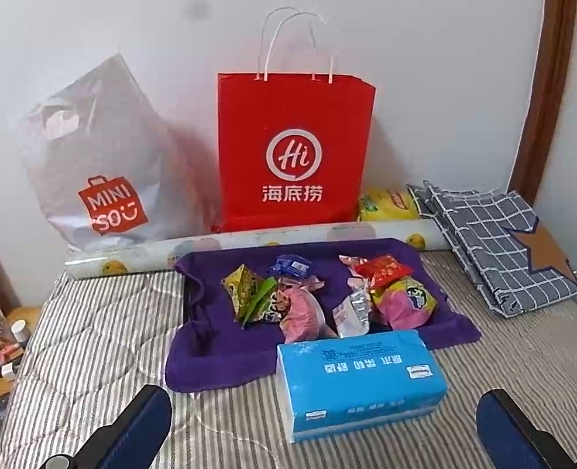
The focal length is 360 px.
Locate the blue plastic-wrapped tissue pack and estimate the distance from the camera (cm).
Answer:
(359, 383), 30.2 cm

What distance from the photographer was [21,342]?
0.540 metres

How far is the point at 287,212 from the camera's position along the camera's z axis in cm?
59.5

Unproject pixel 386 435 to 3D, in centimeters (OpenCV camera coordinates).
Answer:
(9.6, 19.9, 31.0)

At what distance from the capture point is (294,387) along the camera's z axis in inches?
11.80

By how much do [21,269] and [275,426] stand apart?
703mm

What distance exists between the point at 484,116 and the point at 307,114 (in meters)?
0.437

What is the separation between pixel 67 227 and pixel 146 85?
26.4 cm

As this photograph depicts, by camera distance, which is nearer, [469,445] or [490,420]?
[490,420]

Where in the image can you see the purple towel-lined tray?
(212,351)

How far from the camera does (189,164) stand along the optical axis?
0.629 meters

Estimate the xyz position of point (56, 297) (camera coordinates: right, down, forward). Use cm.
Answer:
(-36.6, 8.2, 47.5)

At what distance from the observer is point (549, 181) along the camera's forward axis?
68.4 centimetres

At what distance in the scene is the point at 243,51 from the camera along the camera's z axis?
549 millimetres

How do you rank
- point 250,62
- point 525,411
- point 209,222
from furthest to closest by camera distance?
point 209,222 > point 250,62 > point 525,411

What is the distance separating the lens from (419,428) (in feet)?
1.030

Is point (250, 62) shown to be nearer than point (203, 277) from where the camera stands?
No

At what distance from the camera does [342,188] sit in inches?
22.97

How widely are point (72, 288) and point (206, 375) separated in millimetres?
300
